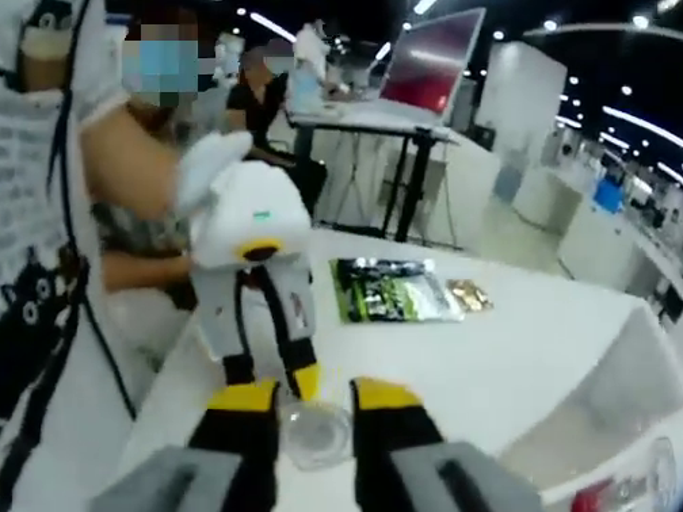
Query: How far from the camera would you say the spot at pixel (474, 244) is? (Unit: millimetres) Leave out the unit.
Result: 2176
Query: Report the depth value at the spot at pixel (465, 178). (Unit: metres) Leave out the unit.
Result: 1.769
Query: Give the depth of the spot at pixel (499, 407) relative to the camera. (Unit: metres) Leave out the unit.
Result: 0.229
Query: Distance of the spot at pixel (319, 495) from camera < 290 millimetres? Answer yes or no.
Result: yes
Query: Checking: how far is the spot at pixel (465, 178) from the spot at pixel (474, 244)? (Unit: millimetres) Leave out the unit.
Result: 648
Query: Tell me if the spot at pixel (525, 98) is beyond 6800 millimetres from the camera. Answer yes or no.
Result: no
